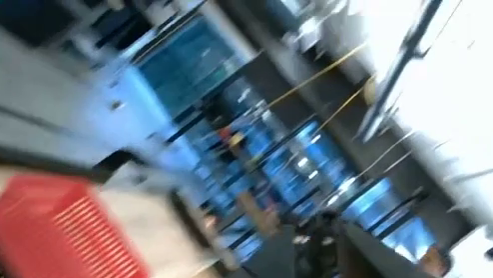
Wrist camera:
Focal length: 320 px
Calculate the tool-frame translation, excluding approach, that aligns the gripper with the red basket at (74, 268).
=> Go 0.211 m to the left and 0.123 m down.
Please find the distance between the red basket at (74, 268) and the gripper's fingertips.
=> Around 0.292 m to the red basket at (74, 268).
